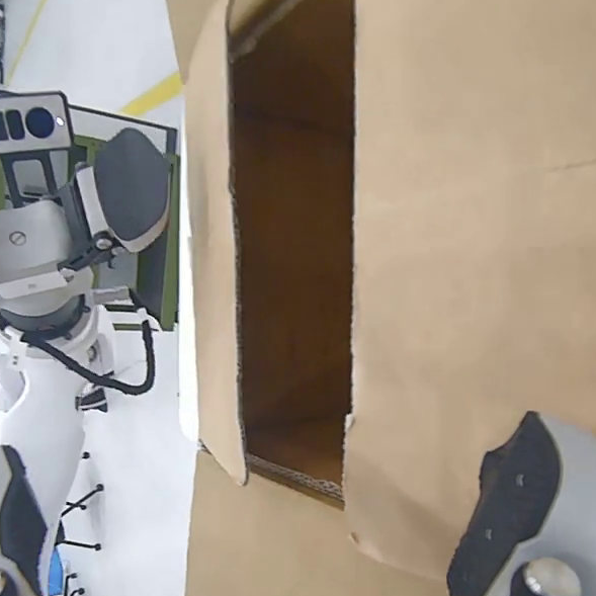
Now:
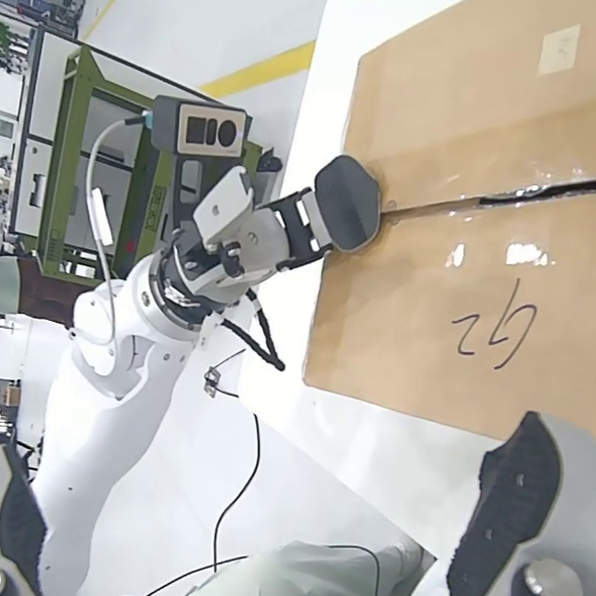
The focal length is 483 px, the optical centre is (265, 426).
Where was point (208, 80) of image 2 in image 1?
[131, 99]
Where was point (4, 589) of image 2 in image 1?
on the gripper
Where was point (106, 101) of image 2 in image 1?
hidden
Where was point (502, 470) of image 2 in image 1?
on the gripper
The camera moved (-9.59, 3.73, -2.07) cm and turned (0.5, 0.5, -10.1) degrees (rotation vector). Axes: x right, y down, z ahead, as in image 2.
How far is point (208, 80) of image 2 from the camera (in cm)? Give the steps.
In image 1: (131, 99)
Lens distortion: too large to triangulate
Depth: about 257.6 cm
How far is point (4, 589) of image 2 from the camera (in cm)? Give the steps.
In image 1: it moves with the camera, so can't triangulate
Depth: about 7.9 cm
